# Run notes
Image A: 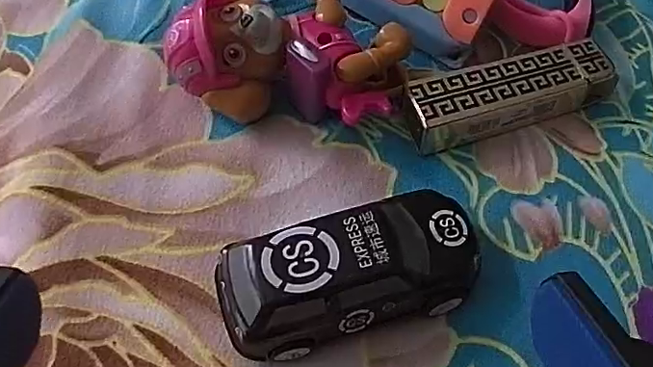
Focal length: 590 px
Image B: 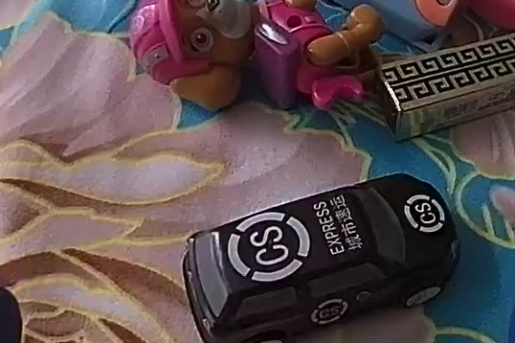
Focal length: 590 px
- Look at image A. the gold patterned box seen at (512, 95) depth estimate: 18cm
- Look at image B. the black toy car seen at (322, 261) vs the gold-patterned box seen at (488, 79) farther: the gold-patterned box
